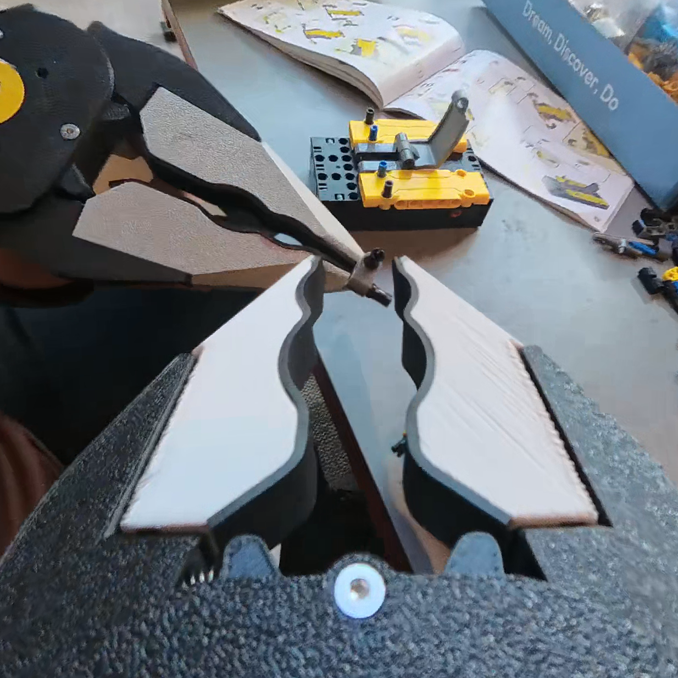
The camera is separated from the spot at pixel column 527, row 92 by 34.2 cm.
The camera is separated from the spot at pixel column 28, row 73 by 14.8 cm.
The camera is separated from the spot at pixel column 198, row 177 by 15.7 cm.
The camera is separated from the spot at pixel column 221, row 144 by 15.9 cm.
